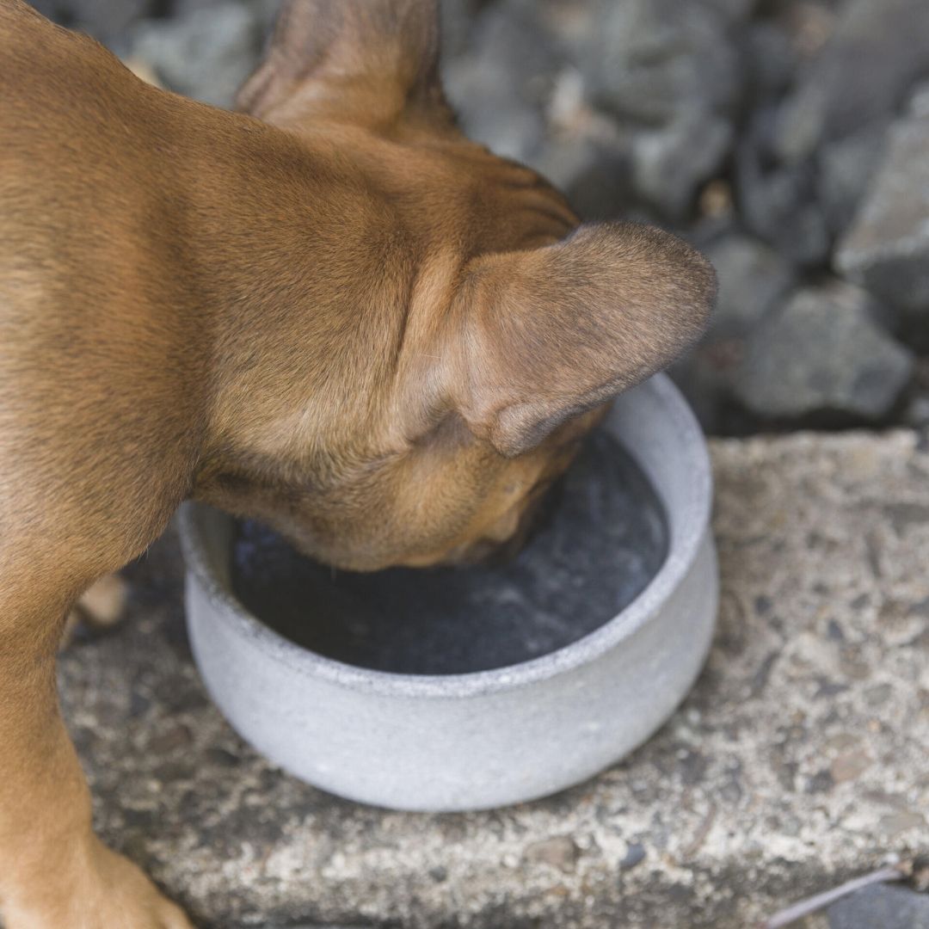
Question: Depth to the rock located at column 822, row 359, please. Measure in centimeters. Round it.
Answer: 75 cm.

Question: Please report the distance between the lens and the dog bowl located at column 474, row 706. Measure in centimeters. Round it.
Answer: Maybe 54 cm.

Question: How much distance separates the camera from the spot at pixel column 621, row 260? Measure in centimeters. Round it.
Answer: About 47 cm from the camera.

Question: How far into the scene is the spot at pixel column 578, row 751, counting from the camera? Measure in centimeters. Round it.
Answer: Its depth is about 57 cm.

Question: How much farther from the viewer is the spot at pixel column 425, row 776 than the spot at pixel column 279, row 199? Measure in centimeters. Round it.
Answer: Roughly 8 cm.

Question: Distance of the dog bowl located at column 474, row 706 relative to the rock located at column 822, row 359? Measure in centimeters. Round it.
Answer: roughly 27 cm

